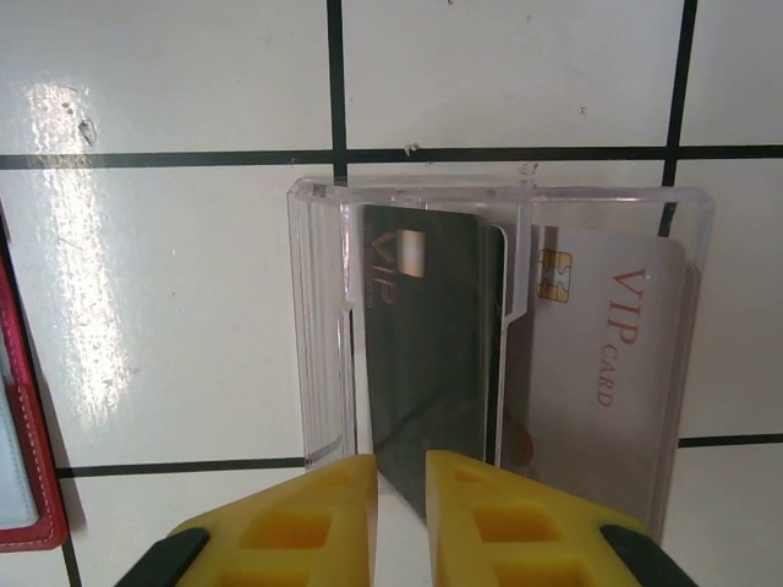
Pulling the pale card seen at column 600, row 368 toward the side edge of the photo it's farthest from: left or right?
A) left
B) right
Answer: A
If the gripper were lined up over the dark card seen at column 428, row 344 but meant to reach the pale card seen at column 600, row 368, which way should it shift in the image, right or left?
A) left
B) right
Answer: B
